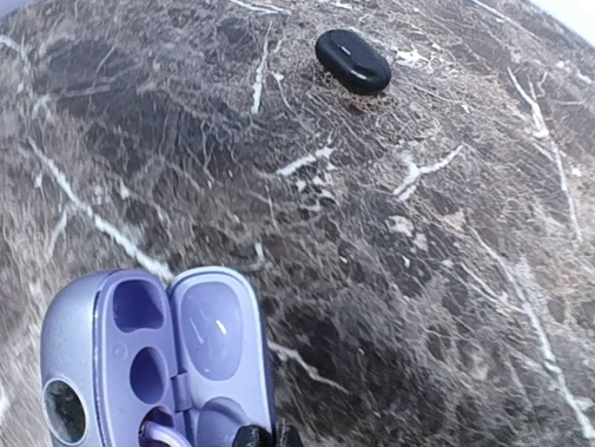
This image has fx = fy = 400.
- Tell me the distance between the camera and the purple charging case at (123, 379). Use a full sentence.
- Seen from the camera, the purple charging case at (123, 379) lies at a depth of 0.075 meters.
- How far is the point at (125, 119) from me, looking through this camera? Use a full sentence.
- The range from the camera to the point at (125, 119) is 0.264 meters.
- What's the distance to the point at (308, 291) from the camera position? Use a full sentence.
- The estimated depth of the point at (308, 291) from the camera is 0.208 meters.
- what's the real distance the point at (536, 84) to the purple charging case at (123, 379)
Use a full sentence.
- The real-world distance between the point at (536, 84) and the purple charging case at (123, 379) is approximately 0.373 meters.
